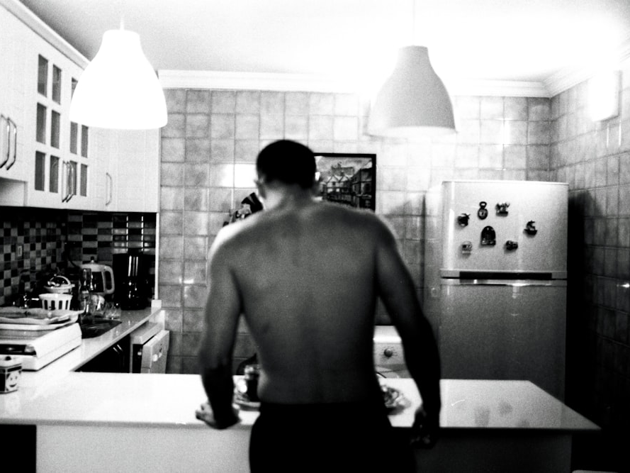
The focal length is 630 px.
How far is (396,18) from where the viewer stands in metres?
3.08

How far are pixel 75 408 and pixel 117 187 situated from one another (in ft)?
8.10

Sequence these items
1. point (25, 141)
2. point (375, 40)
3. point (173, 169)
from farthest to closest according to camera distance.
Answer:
point (173, 169)
point (375, 40)
point (25, 141)

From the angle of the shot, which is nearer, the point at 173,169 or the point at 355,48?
the point at 355,48

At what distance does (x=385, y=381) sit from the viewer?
92.3 inches

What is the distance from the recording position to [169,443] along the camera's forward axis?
1.87m

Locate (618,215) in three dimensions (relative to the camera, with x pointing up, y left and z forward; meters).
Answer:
(0.11, -1.64, 3.45)

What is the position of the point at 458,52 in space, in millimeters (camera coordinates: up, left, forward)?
(1061, -823, 3652)

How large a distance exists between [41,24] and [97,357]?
1.60m

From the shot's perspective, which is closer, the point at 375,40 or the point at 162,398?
the point at 162,398

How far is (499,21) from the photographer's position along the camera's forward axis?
311 centimetres

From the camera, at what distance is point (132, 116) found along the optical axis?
1883mm

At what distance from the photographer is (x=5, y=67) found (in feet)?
8.25

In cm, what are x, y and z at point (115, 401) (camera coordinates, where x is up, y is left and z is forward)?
(-53, 64, 200)

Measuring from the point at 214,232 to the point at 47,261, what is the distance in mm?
1088

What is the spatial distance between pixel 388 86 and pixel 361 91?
2.15m

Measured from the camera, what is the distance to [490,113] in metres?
4.36

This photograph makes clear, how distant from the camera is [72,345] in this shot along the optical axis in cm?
285

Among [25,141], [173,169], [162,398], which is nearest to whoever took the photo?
[162,398]

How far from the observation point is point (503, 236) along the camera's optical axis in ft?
12.0

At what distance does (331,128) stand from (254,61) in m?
0.72

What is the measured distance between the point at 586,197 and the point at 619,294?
2.15 feet

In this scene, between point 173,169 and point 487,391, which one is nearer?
point 487,391
